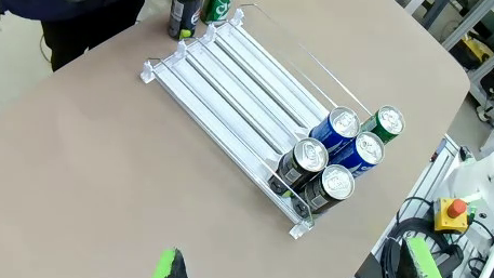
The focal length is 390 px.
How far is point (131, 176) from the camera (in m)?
0.574
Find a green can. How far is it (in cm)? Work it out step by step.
Pixel: (387, 122)
Opposite edges: (375, 115), (395, 136)
Apparent span = sqrt((395 - 375)^2 + (136 - 115)^2) = 29 px
Actual span: about 4.6 cm
Distance = focal length * actual span / apparent span = 390 * 4.6 / 29 = 61.9 cm
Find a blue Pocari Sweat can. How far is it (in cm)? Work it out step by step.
Pixel: (363, 154)
Opposite edges: (348, 144), (369, 168)
Apparent span = sqrt((369 - 348)^2 + (168 - 144)^2) = 32 px
Actual span: about 4.6 cm
Distance = focal length * actual span / apparent span = 390 * 4.6 / 32 = 56.1 cm
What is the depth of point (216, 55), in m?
0.711
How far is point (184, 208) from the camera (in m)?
0.582
